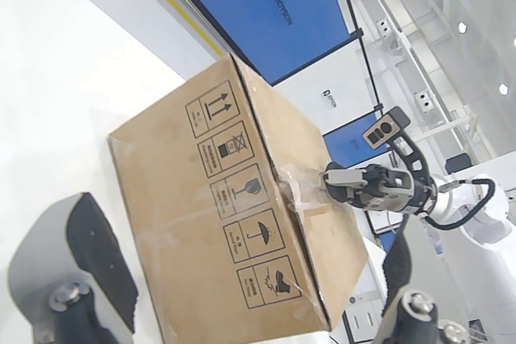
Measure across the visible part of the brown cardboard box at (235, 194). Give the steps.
Actual span ≈ 23.1 cm
Edge pixels: (202, 72), (275, 337)
Span in pixels = √((275 − 202)² + (337 − 72)²) = 275 px
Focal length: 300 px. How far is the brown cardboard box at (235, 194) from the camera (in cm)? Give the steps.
Distance from the camera = focal length × actual span / span in pixels = 300 × 23.1 / 275 = 25.2 cm
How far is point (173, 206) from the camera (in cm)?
27.4
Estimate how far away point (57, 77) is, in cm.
28.6
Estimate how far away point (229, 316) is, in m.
0.255
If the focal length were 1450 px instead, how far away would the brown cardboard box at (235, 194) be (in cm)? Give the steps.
Distance from the camera = focal length × actual span / span in pixels = 1450 × 23.1 / 275 = 121.8 cm
